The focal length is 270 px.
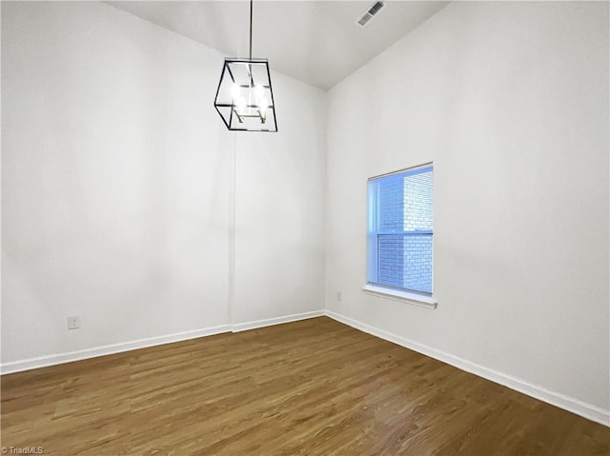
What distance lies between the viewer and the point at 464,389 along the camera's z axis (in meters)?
2.07

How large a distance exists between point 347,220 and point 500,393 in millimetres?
2464

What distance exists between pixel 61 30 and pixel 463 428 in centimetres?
465

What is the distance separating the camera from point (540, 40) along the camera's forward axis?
6.69 feet

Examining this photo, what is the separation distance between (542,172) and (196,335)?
3.75 meters

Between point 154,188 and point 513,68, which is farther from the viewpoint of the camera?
point 154,188

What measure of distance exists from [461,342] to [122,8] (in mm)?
4823

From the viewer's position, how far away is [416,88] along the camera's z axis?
9.65ft

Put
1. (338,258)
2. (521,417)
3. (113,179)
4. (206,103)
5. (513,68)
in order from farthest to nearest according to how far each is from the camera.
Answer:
1. (338,258)
2. (206,103)
3. (113,179)
4. (513,68)
5. (521,417)

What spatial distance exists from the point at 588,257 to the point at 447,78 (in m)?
1.97

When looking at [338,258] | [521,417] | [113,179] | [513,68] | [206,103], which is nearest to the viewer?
[521,417]

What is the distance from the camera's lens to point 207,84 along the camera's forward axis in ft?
10.9

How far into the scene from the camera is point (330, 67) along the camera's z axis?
148 inches

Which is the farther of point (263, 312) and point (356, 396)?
point (263, 312)

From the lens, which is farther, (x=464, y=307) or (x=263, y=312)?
(x=263, y=312)

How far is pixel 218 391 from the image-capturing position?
204 centimetres

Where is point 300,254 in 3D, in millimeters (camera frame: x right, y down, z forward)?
(-65, 405, 4023)

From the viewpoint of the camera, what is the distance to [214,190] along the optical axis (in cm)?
338

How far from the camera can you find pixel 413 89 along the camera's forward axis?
2.98 metres

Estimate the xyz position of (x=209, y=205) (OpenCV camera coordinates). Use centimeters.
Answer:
(-121, -29, 334)

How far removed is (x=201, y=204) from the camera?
3287mm

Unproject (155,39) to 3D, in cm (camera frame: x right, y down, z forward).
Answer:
(-171, -216, 304)

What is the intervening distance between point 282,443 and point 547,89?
3.03 m
